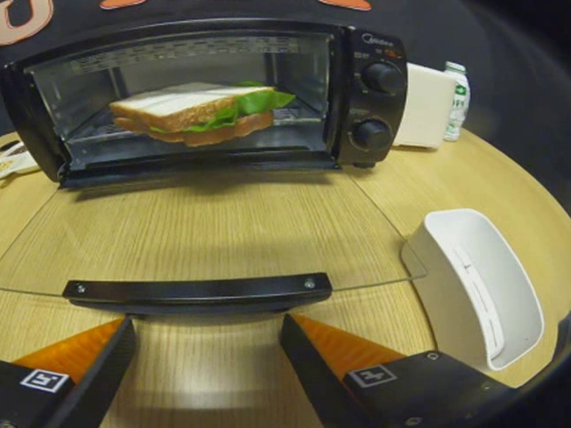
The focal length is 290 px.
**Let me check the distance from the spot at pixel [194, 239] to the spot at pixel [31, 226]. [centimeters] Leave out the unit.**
18.3

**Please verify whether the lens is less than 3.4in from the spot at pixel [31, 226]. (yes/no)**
no

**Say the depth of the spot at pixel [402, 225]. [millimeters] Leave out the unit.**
244

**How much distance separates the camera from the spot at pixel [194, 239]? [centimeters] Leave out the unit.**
21.1

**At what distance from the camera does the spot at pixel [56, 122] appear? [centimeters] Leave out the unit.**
21.0

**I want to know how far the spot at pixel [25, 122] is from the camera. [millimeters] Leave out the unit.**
179

